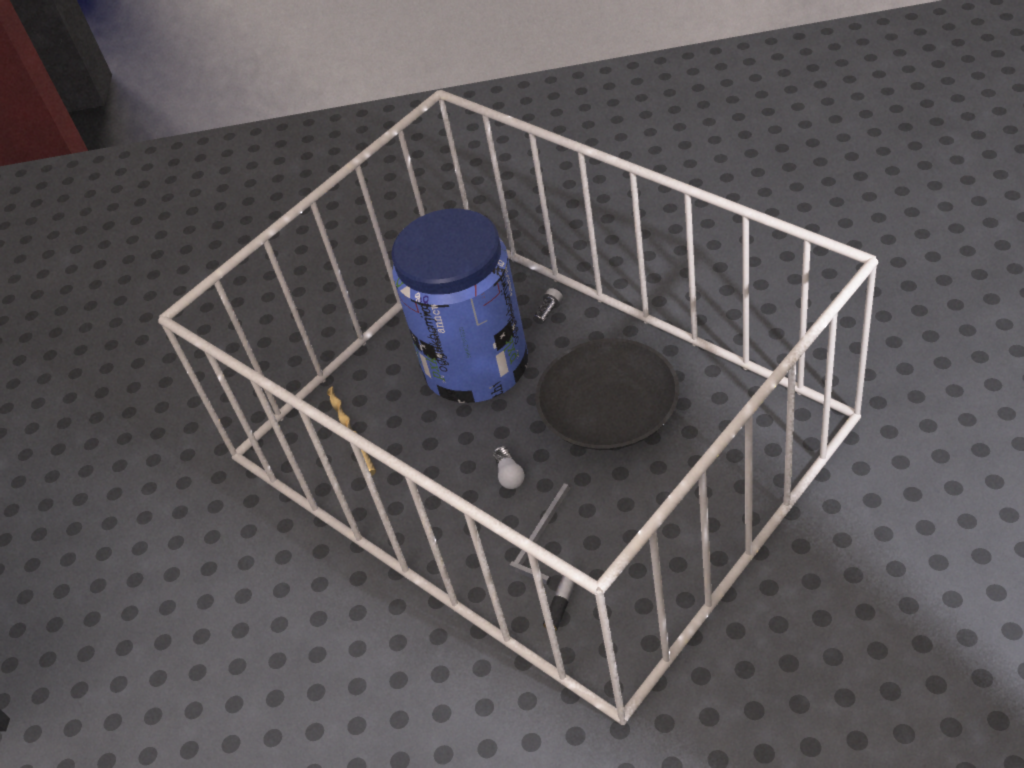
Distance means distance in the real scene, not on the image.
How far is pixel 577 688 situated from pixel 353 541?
0.20 metres

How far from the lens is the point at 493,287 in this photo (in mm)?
852

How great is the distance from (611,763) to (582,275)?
43.1 cm

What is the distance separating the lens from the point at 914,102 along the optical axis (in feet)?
3.58

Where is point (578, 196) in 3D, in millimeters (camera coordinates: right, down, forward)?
(60, -170, 1076)

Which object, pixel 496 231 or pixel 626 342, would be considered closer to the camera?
pixel 496 231

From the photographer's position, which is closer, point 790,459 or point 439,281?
point 790,459

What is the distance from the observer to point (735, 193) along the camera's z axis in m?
1.05

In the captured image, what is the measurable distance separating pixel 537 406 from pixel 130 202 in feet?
1.73

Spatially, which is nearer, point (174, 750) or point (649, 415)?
point (174, 750)

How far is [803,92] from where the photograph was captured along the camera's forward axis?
1.13m

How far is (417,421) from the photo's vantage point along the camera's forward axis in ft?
3.05

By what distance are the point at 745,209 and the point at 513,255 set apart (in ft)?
0.92

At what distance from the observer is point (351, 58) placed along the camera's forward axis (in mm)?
2675

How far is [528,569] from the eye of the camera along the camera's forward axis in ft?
2.68

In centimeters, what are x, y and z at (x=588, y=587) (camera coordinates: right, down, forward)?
(4.0, 10.7, 62.3)

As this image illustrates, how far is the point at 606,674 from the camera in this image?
2.506 feet

